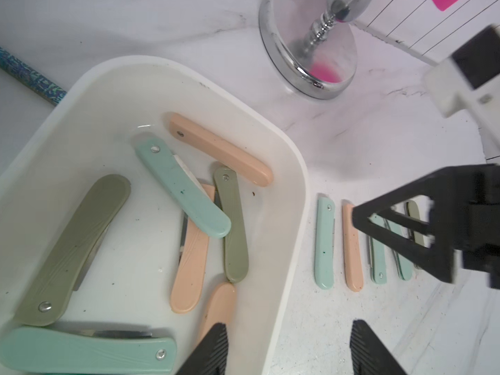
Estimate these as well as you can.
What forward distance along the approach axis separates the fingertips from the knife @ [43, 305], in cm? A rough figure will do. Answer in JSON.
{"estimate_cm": 4}

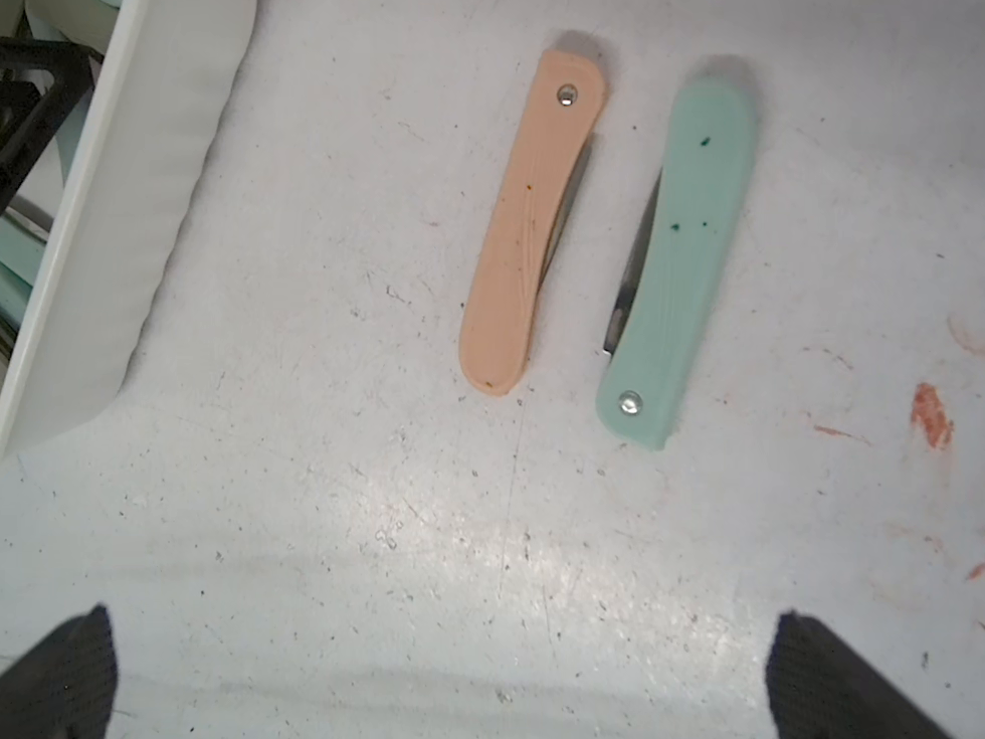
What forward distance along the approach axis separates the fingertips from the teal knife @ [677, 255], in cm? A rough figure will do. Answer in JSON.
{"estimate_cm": 10}

